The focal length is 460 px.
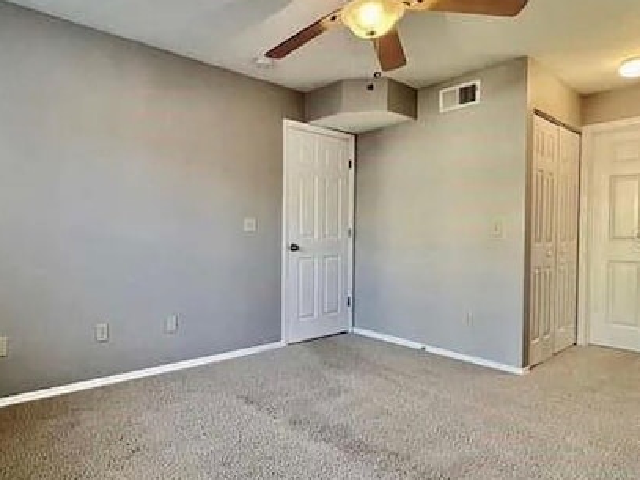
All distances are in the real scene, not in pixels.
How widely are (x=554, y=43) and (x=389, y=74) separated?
1211 millimetres

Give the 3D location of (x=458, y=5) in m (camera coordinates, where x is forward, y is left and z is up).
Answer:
(2.04, -0.58, 1.02)

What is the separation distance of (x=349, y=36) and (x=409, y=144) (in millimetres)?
1497

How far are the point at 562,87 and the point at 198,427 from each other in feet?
13.4

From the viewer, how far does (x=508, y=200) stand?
12.5ft

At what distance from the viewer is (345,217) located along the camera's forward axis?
15.9 ft

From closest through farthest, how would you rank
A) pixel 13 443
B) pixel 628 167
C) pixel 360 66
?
pixel 13 443 → pixel 360 66 → pixel 628 167

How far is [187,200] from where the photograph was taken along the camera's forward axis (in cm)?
355

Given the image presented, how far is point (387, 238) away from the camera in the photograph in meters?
4.67

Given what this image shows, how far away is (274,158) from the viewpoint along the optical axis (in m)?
4.21

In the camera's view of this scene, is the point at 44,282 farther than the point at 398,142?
No

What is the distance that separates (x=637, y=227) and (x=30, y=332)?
5053 mm

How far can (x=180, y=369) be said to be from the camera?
3.48 metres

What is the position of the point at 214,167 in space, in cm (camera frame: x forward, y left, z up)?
(372, 90, 61)

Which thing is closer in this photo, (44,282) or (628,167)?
(44,282)

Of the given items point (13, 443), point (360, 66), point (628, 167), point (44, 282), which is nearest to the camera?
point (13, 443)

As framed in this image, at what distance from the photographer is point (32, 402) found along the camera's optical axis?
268cm

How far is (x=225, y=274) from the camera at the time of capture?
12.6ft

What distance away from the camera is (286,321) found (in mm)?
4338

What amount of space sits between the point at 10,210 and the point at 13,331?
0.76 meters

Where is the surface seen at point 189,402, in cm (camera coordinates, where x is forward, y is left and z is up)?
(285, 85, -103)

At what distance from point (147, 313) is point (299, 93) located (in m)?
2.54

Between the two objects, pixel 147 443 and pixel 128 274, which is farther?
pixel 128 274
